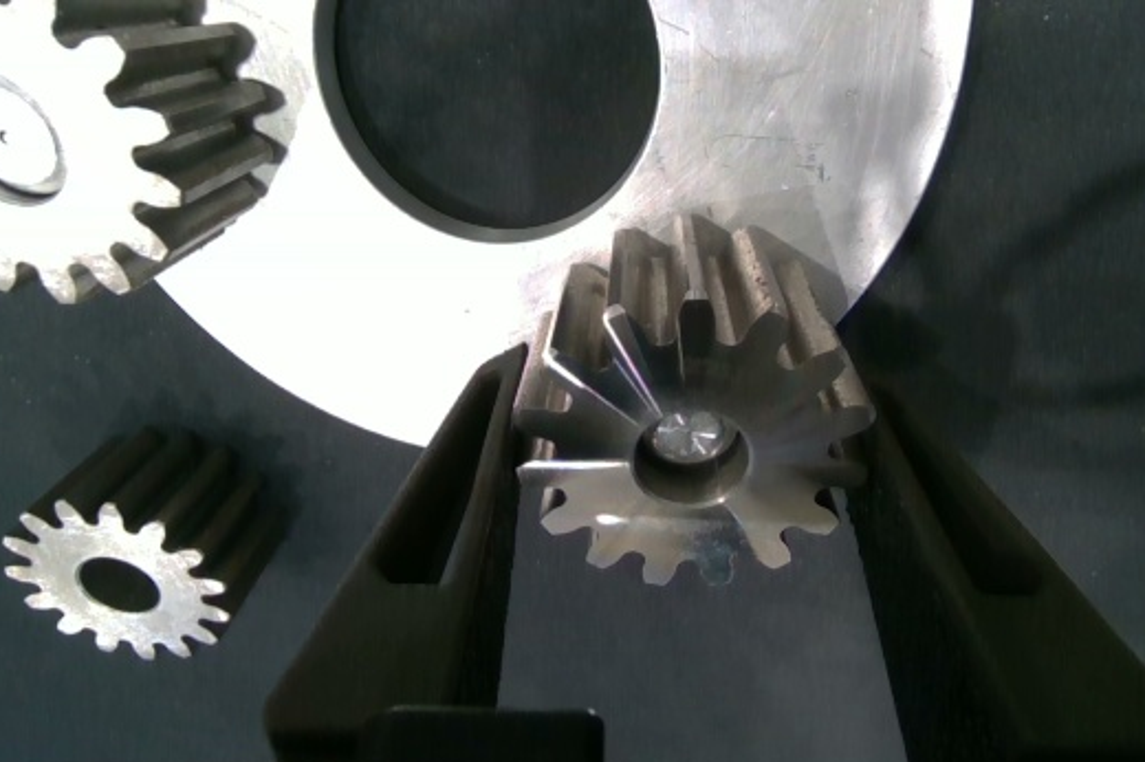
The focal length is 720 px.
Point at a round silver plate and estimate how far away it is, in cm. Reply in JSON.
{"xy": [351, 298], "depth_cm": 12.0}
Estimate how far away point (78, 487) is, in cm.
13.2
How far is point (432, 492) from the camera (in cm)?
8.9
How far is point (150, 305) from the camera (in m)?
0.135
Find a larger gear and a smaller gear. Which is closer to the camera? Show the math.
Larger gear: at (694, 399), depth: about 9.5 cm
Smaller gear: at (146, 569), depth: about 13.6 cm
Depths: 9.5 < 13.6
Answer: larger gear
